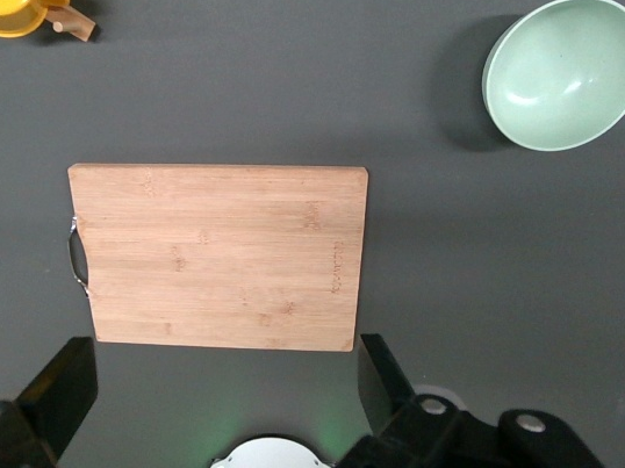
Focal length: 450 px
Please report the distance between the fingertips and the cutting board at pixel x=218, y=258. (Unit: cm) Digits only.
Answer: 36.3
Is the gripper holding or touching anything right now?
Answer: No, the gripper looks empty and doesn't appear to be touching anything.
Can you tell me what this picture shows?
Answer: A light wooden board with a metal handle lies on a grey surface, with a pale green bowl at the upper right, part of a yellow object with a wooden piece at the upper left, and black gripper parts along the bottom.
